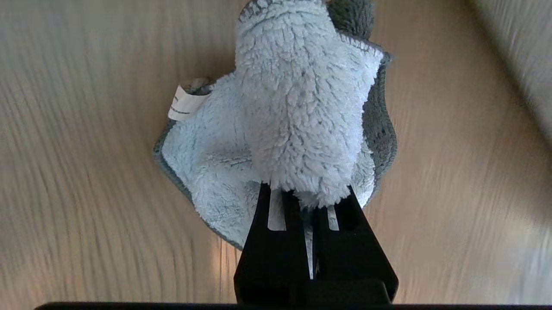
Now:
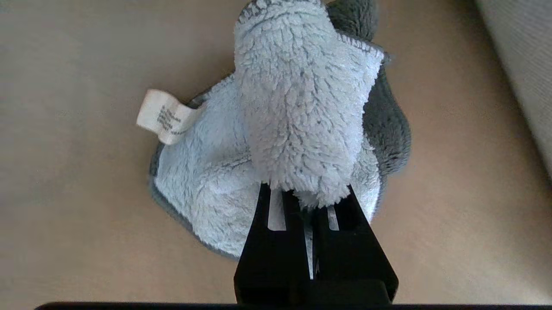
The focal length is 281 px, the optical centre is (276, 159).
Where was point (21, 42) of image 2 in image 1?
out of view
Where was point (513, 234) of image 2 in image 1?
[491, 151]
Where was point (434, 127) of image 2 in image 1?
[394, 40]
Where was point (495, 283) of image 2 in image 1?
[474, 202]
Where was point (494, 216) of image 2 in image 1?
[469, 134]
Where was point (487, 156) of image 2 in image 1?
[456, 69]
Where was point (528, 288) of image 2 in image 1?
[508, 205]
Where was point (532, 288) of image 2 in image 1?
[512, 204]
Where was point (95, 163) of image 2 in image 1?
[30, 105]
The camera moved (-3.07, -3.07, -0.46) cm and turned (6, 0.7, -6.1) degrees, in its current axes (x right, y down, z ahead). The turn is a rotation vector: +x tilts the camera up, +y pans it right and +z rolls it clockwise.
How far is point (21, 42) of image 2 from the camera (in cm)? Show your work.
Same point in image 1: out of view, so can't triangulate
Estimated depth: about 14.5 cm
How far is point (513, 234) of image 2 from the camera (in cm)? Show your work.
Same point in image 1: (491, 151)
Lens distortion: small
Corrected for the turn = (491, 151) rotated by (-6, -0.7, 6.1) degrees = (485, 203)
Parallax in y = 203 - 234 = -31 px
Pixels from centre = 203 - 159 = 44 px
Depth = (focal length * move down - pixels from centre * move ahead) / parallax = (281 * (-3.07) - 44 * (-0.46)) / (-31) = (-862.67 - (-20.24)) / (-31) = -842.43 / (-31) = 27.2 cm
